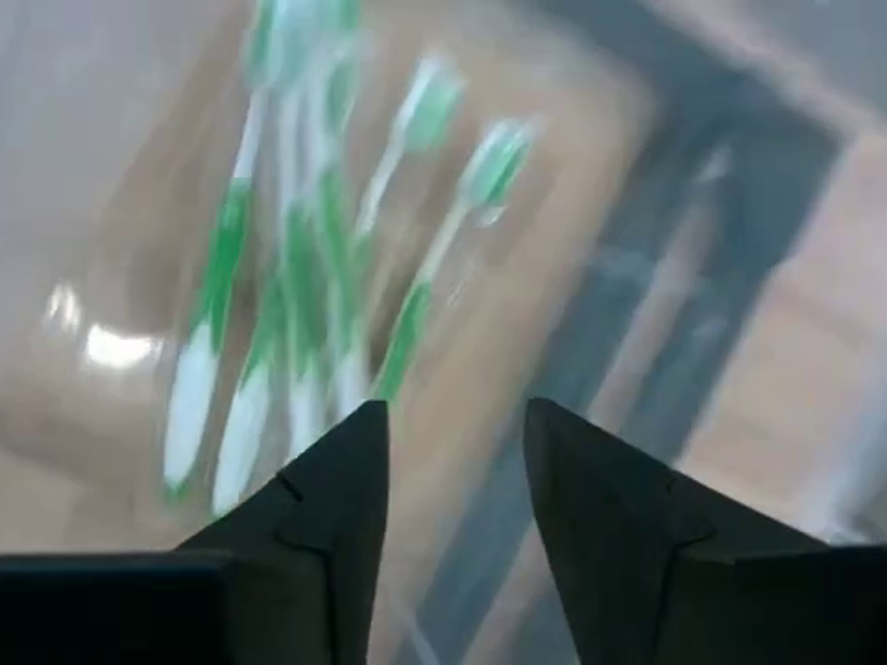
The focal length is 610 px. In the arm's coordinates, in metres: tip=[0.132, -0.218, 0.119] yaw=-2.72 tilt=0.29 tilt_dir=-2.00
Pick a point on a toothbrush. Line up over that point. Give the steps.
Toothbrush: pixel (499, 157)
Going straight down, the gripper lands at: (368, 321)
Error right in the picture ~ 0.052 m
Error up in the picture ~ 0.063 m
Picture right, in the arm's axes = (cos(yaw), sin(yaw)) = (cos(-2.72), sin(-2.72)) = (-0.912, -0.409)
Picture up, in the arm's axes = (-sin(yaw), cos(yaw)) = (0.409, -0.912)
Move = error right * picture right + error up * picture up = 0.052 * (-0.912, -0.409) + 0.063 * (0.409, -0.912) = (-0.022, -0.079) m
New position = tip + move = (0.132, -0.218) + (-0.022, -0.079) = (0.110, -0.297) m
Length of the move = sqrt((-0.022)**2 + (-0.079)**2) = 0.082 m
Already lined up (within 0.02 m)? 0.082 >= 0.02, so no
